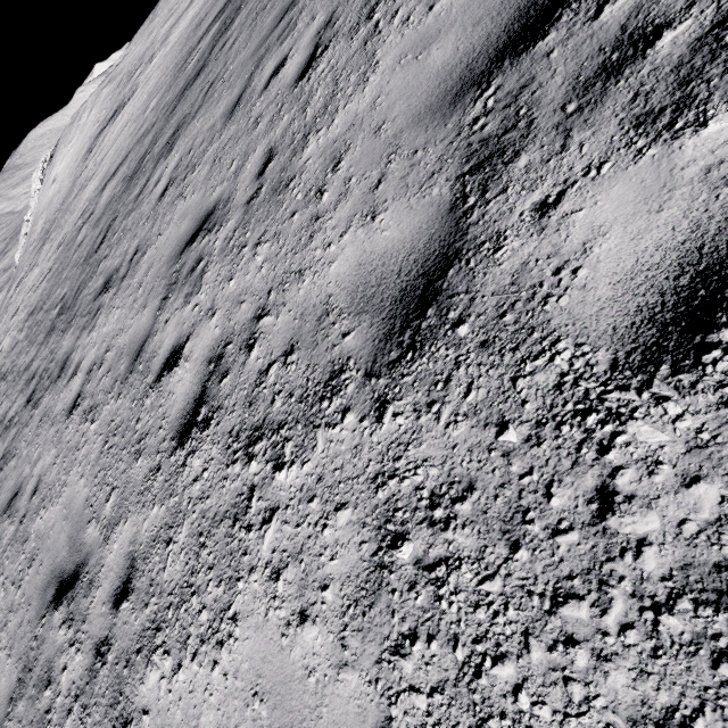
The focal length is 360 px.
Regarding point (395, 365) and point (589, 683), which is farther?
point (395, 365)

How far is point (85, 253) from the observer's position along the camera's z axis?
10617 mm

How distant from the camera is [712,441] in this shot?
40.1 inches

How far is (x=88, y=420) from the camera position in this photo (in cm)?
501

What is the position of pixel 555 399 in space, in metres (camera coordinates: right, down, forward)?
(0.69, 0.13, 1.31)

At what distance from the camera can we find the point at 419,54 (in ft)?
8.82

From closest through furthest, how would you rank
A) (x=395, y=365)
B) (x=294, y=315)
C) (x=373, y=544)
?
(x=373, y=544) → (x=395, y=365) → (x=294, y=315)

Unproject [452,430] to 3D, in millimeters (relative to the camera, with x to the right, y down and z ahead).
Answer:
(368, 278, 1520)

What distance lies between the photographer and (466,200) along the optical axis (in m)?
1.89

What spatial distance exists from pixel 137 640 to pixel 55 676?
1449mm

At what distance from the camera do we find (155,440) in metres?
3.37

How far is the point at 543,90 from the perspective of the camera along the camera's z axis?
181 centimetres

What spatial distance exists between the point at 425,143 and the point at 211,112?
6438 mm

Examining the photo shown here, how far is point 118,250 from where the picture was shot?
25.2ft

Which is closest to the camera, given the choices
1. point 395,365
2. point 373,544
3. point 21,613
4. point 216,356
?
point 373,544

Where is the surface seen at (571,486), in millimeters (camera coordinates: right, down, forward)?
(681, 401, 1194)

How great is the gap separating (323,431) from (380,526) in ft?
1.99

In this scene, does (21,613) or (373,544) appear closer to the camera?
(373,544)

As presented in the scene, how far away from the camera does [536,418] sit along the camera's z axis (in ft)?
4.36

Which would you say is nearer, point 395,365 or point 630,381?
point 630,381

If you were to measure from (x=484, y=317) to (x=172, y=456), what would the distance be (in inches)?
109

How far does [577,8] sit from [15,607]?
295 inches

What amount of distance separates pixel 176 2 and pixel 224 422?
34364 mm
